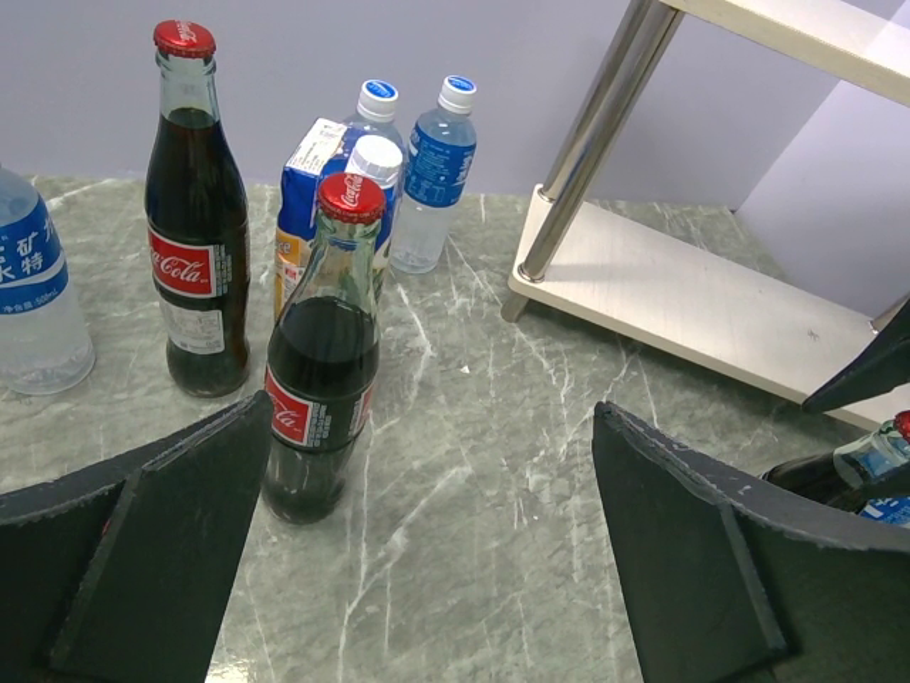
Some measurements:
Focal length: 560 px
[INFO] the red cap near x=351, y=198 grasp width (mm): 27
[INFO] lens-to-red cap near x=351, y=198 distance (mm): 225
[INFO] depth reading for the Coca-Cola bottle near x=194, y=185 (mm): 317
